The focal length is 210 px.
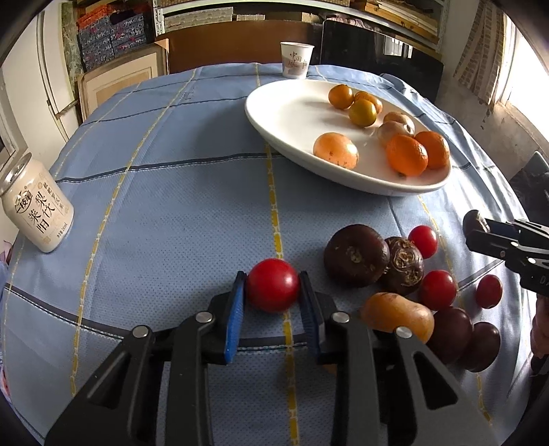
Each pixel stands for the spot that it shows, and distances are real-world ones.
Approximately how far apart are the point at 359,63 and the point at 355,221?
1.28 meters

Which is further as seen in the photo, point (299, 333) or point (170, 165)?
point (170, 165)

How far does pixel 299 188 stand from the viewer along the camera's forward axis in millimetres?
179

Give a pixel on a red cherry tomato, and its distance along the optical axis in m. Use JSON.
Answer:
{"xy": [273, 286], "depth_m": 0.103}

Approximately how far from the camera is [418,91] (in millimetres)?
990

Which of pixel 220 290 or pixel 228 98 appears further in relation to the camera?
pixel 228 98

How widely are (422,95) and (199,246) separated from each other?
5.638 feet

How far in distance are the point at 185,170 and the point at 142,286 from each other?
0.12 m

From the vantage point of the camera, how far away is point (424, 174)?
0.18 meters

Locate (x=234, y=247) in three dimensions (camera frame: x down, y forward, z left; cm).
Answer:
(1.5, 14.5, 2.6)

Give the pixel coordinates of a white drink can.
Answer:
[38,206]

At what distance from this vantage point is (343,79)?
416mm

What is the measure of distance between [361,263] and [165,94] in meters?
0.44

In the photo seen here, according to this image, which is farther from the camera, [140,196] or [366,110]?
[366,110]

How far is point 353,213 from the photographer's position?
166 mm

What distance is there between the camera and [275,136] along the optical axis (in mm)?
157

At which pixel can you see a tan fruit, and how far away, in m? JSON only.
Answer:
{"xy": [398, 316], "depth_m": 0.083}

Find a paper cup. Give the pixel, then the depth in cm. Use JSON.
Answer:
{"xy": [296, 60], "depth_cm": 34.0}

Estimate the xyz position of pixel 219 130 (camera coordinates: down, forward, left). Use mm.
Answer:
(-116, 231, 62)

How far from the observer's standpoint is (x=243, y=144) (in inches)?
8.35

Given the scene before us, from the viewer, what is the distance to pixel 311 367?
0.330 feet
